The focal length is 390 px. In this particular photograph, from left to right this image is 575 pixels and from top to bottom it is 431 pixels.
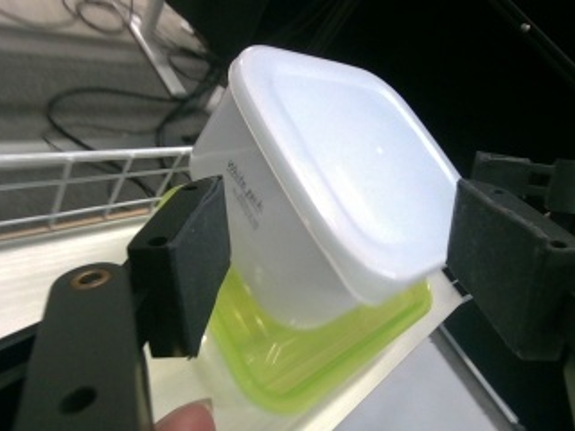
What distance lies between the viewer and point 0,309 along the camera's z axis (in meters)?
0.17

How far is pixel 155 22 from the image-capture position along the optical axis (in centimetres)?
177.1

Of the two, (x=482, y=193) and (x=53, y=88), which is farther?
(x=53, y=88)

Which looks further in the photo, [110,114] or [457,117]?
[110,114]

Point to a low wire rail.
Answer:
(49, 180)

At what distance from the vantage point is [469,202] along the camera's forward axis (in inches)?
3.97

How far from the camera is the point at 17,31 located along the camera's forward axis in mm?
1398

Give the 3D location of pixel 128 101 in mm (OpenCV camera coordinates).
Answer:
(-591, -427, 1497)

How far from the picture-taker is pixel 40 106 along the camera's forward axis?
1265 mm

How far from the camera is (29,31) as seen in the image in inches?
56.28

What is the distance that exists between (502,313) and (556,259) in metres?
0.02

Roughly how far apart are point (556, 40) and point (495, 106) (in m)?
0.22

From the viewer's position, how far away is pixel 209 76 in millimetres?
1862

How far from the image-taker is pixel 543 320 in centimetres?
7.7

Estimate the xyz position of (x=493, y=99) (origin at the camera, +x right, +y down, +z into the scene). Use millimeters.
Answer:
(614, -346, 1118)

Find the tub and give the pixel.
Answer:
[338, 180]

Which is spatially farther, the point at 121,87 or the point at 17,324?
the point at 121,87

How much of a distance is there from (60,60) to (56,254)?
1525mm

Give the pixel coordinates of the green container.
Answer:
(320,351)

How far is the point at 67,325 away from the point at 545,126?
4.209 ft
